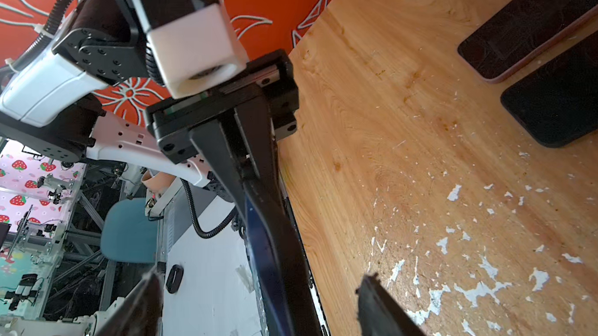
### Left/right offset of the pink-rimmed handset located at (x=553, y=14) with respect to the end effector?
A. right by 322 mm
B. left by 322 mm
A

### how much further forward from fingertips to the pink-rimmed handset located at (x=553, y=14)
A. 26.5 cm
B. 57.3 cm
A

